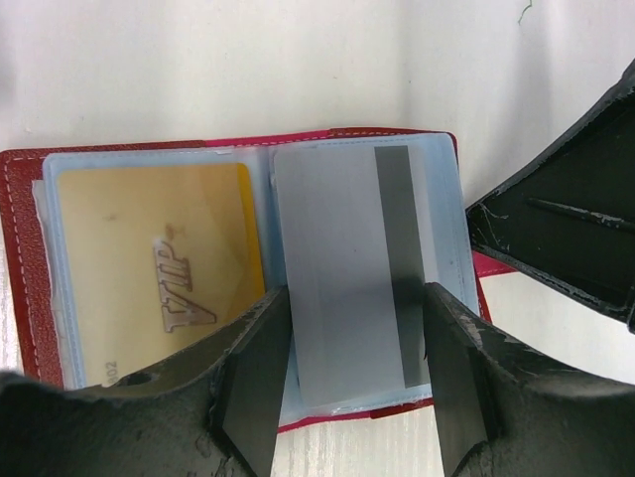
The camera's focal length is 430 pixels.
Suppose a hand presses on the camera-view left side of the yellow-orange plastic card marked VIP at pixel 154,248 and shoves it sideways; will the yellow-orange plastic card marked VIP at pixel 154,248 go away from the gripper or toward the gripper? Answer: toward the gripper
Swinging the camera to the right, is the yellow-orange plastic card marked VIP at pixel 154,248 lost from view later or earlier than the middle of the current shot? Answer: earlier
